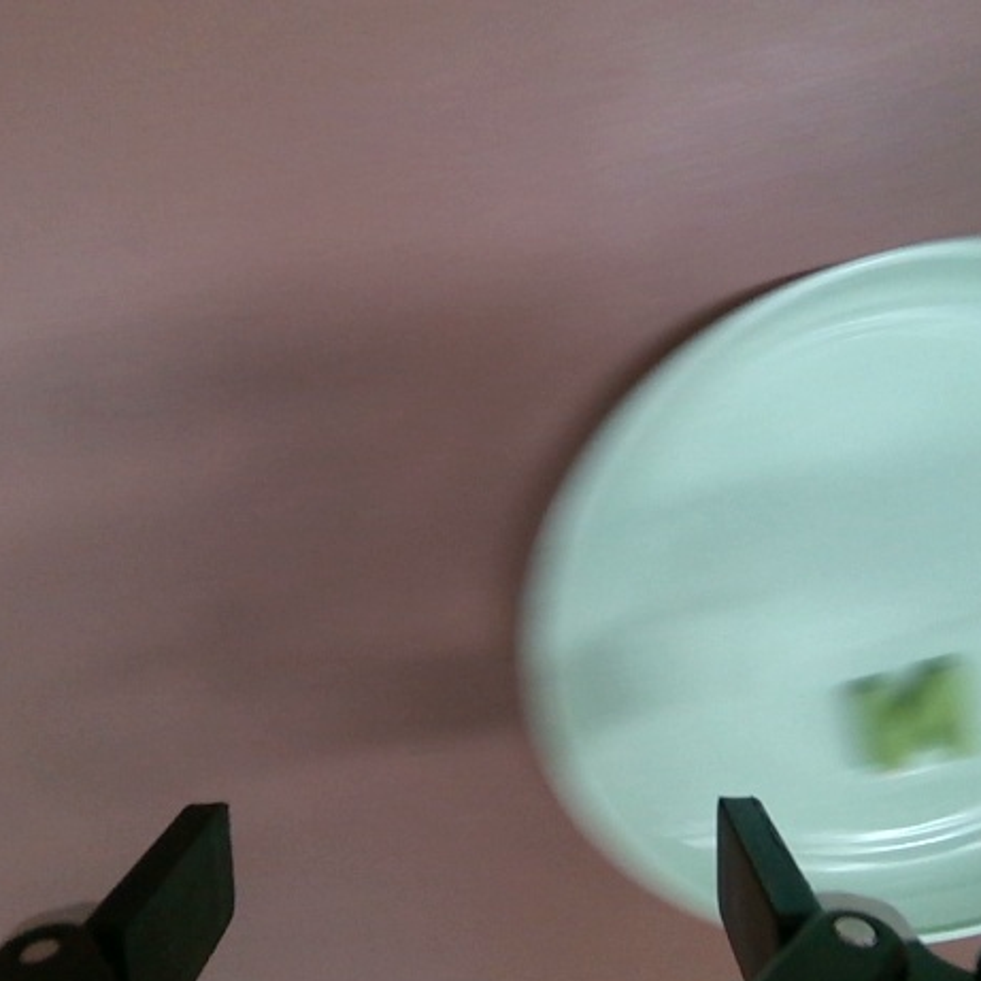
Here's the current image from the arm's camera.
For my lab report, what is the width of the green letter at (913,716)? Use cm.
around 3.6 cm
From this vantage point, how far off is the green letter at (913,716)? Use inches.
around 9.4 in
